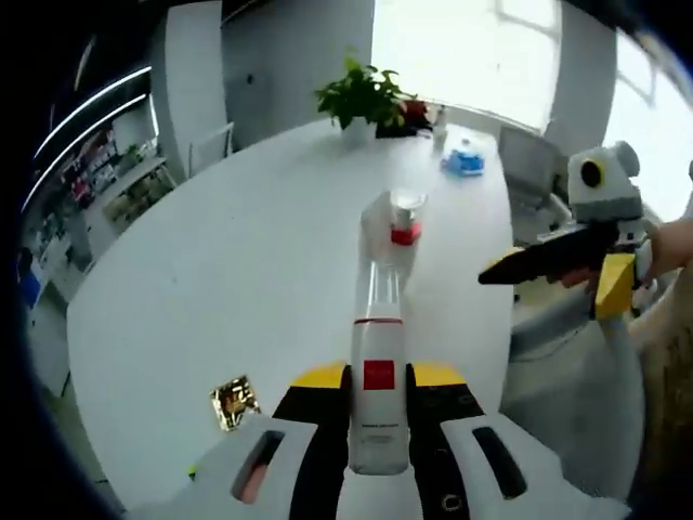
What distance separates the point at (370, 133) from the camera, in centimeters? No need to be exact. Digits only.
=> 84
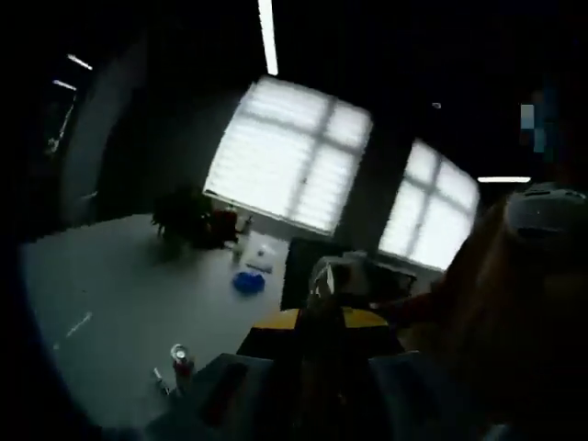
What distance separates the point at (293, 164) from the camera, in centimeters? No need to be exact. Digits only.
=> 218
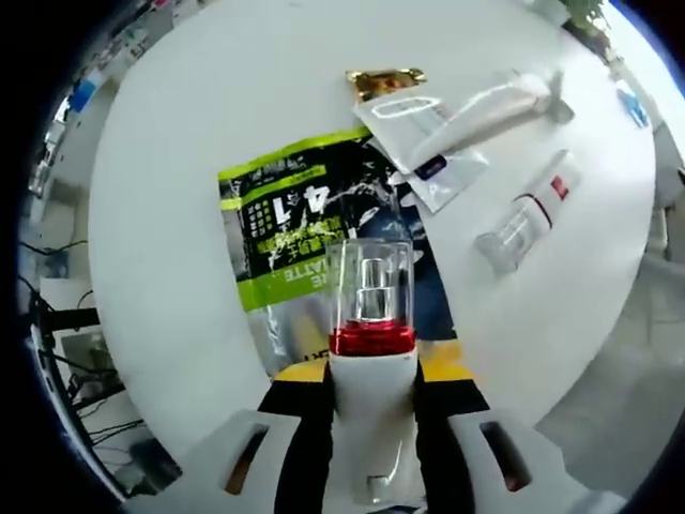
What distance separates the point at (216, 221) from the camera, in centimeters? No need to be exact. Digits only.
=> 13
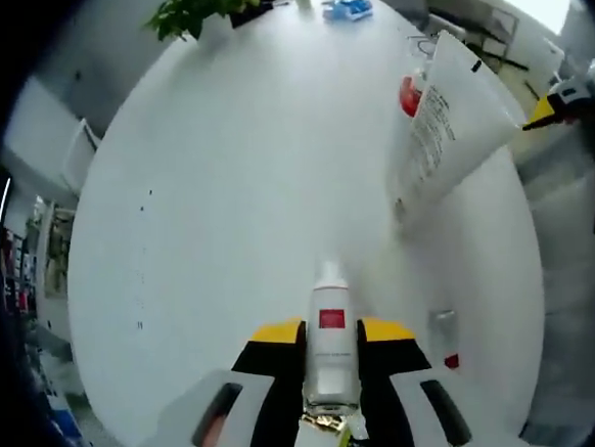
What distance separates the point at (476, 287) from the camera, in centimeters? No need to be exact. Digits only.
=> 16
